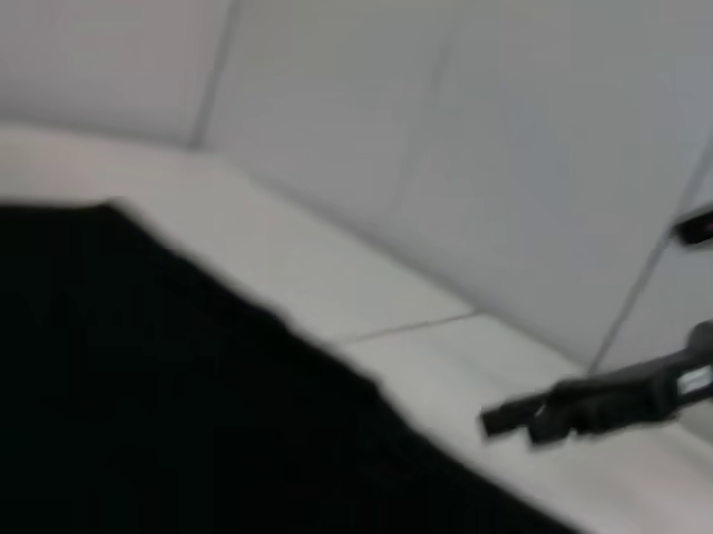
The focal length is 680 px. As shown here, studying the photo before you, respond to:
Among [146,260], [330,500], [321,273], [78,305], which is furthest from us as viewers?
[321,273]

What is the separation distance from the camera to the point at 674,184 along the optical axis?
0.831 meters

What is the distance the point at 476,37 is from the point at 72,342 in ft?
2.252

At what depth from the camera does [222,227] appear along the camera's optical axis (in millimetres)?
833

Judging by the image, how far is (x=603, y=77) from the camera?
0.856 m

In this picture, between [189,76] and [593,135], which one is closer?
[593,135]

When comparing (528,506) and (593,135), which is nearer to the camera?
(528,506)

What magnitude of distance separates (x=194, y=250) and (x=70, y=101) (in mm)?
376

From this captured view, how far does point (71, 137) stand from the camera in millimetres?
937

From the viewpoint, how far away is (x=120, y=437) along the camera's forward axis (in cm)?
40.1

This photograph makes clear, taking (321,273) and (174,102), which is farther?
(174,102)

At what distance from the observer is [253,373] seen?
52.8 centimetres

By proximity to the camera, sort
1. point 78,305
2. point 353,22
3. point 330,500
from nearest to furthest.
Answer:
point 330,500 → point 78,305 → point 353,22

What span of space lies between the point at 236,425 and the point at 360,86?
0.682 meters

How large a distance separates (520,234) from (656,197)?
172 mm

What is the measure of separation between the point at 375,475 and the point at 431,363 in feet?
0.805

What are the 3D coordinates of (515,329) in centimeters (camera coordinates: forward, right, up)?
(93.3, 22.8, -8.2)

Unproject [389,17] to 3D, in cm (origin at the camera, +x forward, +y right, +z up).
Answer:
(98.1, 5.8, 36.4)

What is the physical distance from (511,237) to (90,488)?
2.289ft

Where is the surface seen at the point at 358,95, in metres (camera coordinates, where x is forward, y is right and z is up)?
(1.018, 0.014, 0.263)

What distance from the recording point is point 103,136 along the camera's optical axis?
3.283ft

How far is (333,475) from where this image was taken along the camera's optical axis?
0.450 m

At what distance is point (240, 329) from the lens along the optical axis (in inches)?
23.05
